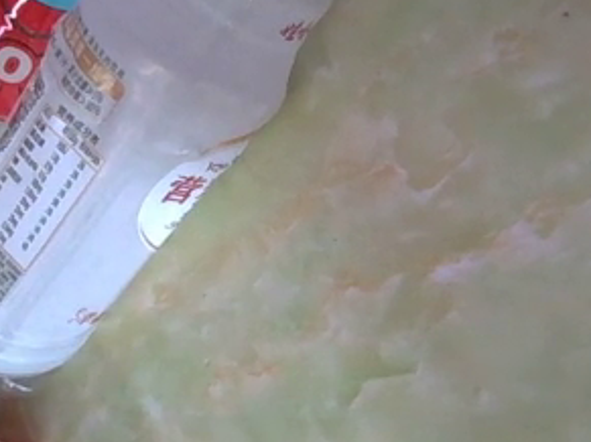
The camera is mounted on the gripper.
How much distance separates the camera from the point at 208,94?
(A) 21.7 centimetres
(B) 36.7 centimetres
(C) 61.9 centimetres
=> A
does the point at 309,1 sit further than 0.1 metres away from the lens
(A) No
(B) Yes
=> B
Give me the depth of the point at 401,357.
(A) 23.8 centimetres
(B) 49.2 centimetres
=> A
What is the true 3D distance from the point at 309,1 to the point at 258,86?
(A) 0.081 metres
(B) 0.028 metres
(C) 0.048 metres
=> B
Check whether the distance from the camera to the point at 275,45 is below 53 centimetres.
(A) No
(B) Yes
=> B
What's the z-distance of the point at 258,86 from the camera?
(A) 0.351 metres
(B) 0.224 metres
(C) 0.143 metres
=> B
